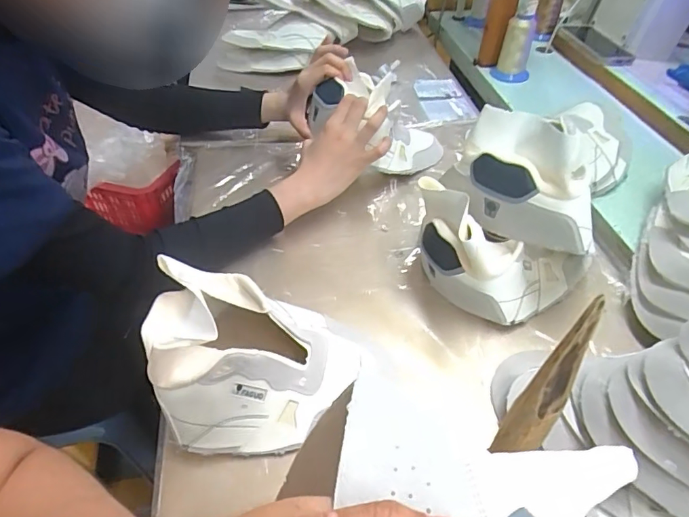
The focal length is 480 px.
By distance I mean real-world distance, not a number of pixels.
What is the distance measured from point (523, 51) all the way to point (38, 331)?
864mm

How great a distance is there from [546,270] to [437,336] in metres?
0.161

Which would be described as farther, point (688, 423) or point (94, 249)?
point (94, 249)

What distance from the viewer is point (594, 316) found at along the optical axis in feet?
0.843

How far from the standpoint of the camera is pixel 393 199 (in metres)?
0.686

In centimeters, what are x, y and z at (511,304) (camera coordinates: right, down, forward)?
(17.8, 4.9, 50.7)

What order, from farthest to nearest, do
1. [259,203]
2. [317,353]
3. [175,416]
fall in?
[259,203]
[317,353]
[175,416]

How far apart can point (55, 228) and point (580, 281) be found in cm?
55.9

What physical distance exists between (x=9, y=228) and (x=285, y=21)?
736 millimetres

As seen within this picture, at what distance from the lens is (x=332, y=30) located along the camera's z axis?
0.949 m

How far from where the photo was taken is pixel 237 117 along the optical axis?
2.522 ft

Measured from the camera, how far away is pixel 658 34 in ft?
2.901

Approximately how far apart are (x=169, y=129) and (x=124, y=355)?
36.5 cm

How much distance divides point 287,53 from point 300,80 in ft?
0.954

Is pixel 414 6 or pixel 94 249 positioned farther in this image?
pixel 414 6

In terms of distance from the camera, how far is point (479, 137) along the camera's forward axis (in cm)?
49.4

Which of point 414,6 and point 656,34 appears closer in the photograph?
point 656,34

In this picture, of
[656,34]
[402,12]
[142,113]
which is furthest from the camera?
[402,12]

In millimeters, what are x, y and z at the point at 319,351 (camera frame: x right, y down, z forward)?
(-24, 91, 471)

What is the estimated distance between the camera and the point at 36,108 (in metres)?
0.541

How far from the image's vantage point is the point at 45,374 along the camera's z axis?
602mm

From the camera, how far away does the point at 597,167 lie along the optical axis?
2.024ft

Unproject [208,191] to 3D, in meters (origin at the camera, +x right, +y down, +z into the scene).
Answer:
(-0.200, -0.098, 0.703)
